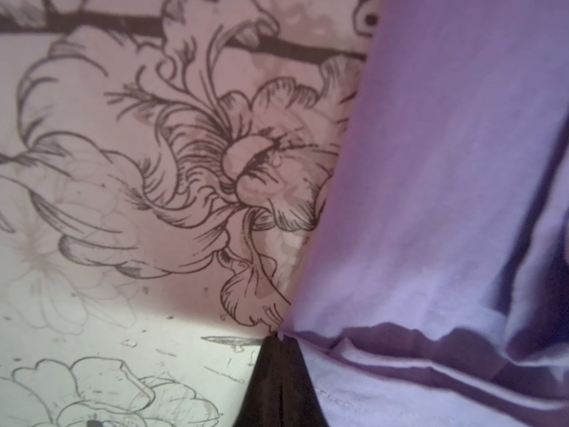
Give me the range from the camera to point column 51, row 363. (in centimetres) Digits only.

9.2

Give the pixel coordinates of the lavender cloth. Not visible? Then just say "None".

column 457, row 184

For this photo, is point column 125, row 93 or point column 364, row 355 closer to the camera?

point column 125, row 93

